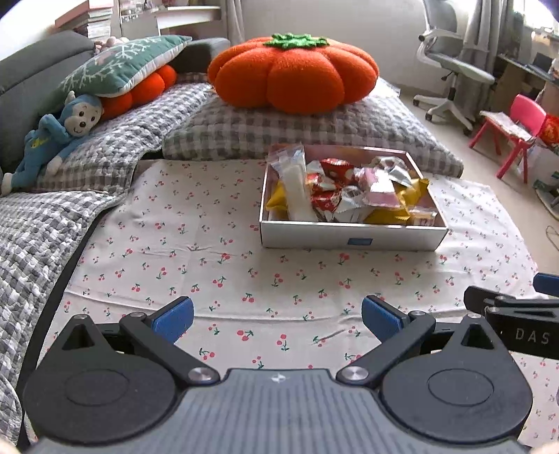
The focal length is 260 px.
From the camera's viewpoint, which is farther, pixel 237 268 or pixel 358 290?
pixel 237 268

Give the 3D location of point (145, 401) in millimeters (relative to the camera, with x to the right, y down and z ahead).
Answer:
(-30, 37, 45)

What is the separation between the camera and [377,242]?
319mm

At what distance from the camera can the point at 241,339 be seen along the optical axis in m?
0.260

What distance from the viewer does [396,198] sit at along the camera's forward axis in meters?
0.299

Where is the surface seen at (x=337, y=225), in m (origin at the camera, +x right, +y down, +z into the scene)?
(0.071, -0.014, 0.302)

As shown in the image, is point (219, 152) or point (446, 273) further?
point (219, 152)

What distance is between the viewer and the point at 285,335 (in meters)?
0.262

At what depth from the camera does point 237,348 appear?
0.254 meters

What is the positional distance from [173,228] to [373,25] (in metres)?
2.249

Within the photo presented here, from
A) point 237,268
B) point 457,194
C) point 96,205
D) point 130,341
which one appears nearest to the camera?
point 130,341

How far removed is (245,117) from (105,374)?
49.4 cm

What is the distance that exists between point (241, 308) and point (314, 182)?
178 mm

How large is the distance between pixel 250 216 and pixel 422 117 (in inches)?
68.54

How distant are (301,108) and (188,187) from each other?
0.247 meters

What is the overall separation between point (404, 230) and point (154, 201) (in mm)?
395

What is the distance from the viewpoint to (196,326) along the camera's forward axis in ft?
0.888

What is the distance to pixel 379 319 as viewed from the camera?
0.113 meters

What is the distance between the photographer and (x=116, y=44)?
0.665 metres

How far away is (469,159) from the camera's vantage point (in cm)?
114.7

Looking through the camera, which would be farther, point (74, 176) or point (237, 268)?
point (74, 176)

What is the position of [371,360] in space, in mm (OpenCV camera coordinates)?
(27, 35, 65)

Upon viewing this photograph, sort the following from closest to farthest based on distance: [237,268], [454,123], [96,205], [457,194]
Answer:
[237,268], [96,205], [457,194], [454,123]
